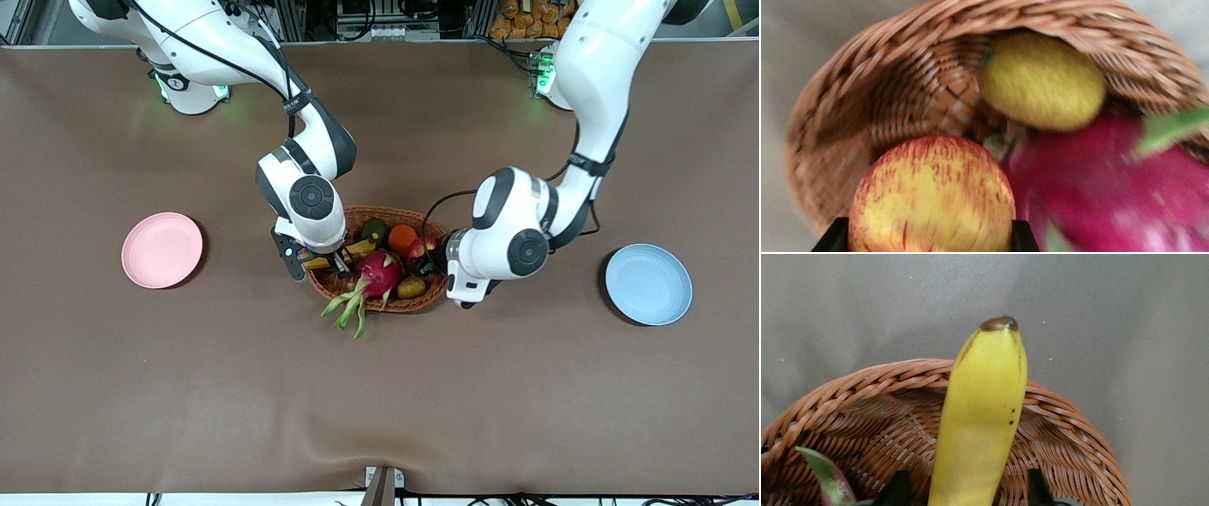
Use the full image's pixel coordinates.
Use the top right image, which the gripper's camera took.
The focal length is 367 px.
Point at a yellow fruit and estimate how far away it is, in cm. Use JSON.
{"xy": [1040, 80], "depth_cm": 17.2}
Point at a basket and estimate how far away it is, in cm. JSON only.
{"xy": [887, 88], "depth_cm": 22.8}
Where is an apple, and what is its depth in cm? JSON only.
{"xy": [930, 226], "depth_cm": 12.5}
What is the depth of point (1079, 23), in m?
0.16
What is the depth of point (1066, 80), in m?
0.17
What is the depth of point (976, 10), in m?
0.15
